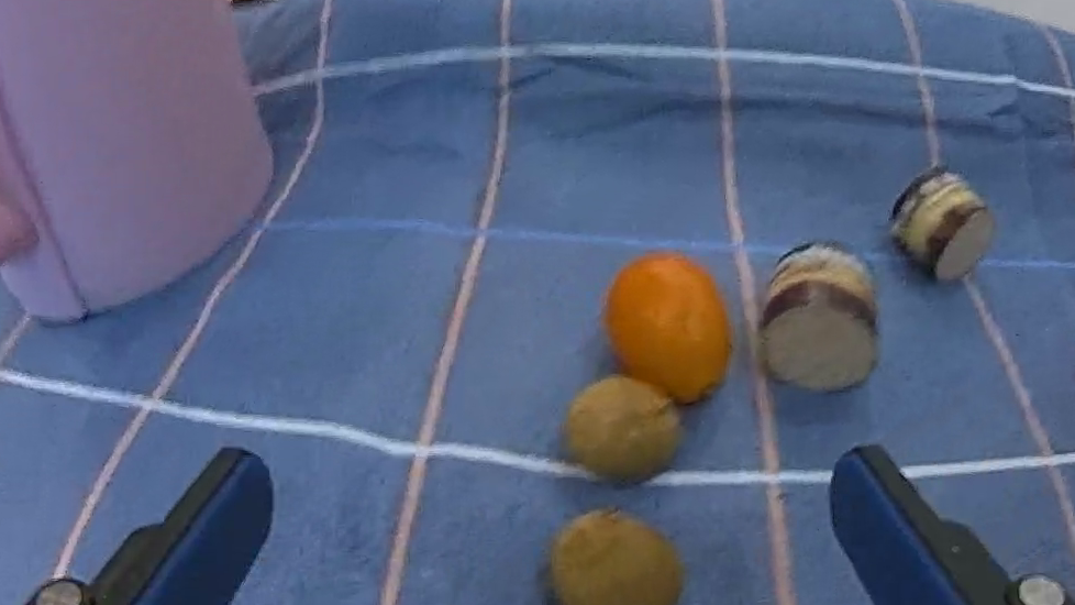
### will need to grip the orange seen at (668,330), how wide is it
A rough figure will do.
approx. 31 millimeters

### Depth estimate for the lilac kettle, please. A rough figure will do.
approx. 185 millimeters

